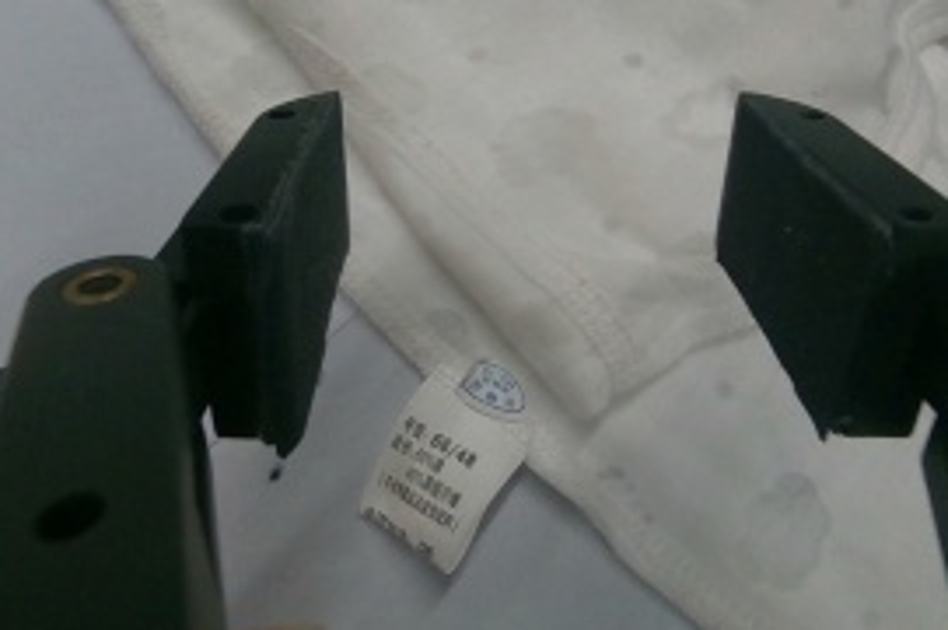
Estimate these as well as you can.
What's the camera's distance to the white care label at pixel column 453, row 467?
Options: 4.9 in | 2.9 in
4.9 in
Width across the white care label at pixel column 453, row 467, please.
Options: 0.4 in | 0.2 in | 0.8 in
0.8 in
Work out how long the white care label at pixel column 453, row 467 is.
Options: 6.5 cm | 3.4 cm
3.4 cm
